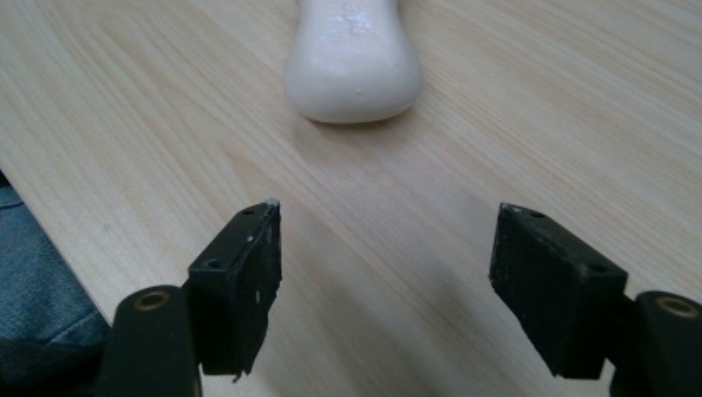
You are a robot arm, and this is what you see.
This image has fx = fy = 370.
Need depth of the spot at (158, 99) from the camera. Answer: 154 mm
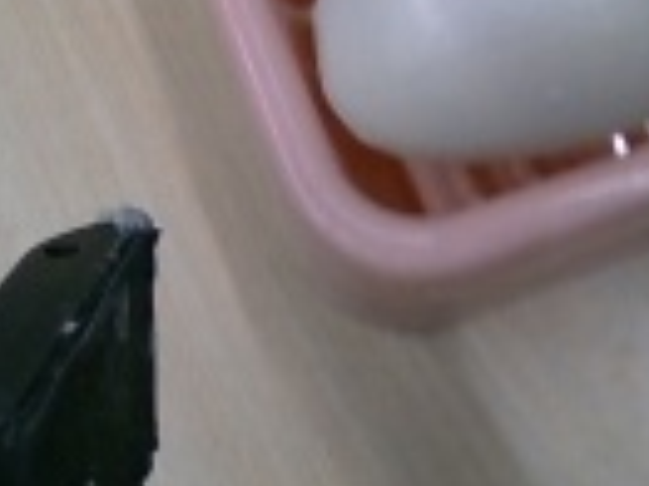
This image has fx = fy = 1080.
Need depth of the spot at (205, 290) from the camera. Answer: 170 mm
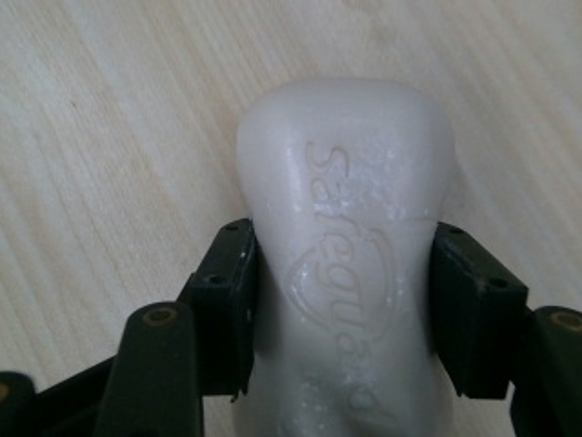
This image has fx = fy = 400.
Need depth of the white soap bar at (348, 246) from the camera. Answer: 72 mm
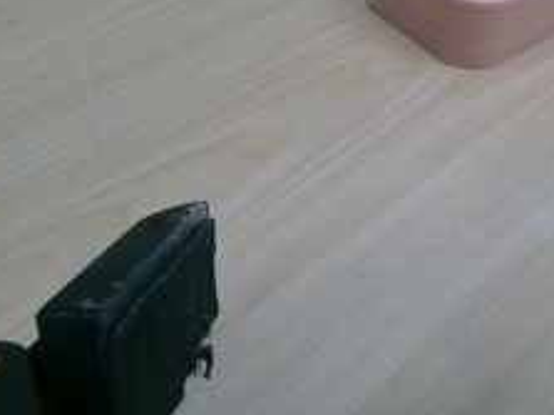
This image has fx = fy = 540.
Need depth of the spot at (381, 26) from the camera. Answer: 266 mm
